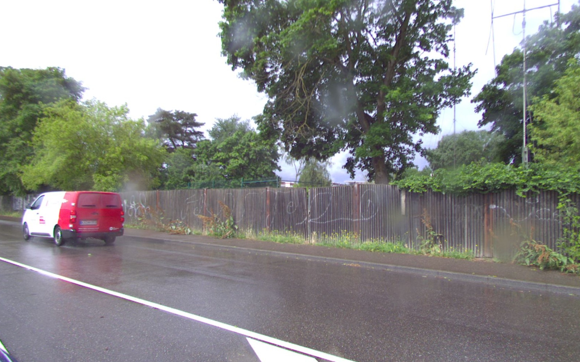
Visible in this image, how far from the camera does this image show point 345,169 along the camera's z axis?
23824 mm

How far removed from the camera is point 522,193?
28.3ft

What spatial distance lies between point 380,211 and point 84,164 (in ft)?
65.7

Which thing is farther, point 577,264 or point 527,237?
point 527,237

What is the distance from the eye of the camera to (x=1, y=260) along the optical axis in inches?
367

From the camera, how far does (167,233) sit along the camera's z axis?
1791 cm

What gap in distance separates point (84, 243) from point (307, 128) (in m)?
14.2

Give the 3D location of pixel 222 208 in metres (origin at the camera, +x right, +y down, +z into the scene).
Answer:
(-2.83, 1.16, 15.56)

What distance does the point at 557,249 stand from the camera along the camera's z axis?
26.4 feet

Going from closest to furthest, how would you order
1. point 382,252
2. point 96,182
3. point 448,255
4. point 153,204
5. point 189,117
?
point 448,255 < point 382,252 < point 153,204 < point 96,182 < point 189,117

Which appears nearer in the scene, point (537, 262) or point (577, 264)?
point (577, 264)

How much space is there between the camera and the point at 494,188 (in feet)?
30.4

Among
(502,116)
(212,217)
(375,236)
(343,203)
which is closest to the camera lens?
(375,236)

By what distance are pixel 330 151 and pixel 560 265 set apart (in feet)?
46.9

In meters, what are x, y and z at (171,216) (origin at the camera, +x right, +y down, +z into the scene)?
(-5.93, 1.78, 18.65)

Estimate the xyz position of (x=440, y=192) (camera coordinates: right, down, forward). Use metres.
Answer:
(4.31, 0.31, 10.22)

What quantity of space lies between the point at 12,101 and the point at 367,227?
110 ft

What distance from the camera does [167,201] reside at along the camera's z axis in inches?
747

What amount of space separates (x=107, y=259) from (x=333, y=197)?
7.66m

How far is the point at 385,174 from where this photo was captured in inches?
836

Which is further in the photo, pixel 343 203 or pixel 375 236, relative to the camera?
pixel 343 203

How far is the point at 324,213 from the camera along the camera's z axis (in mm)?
12770

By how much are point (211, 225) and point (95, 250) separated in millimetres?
4837
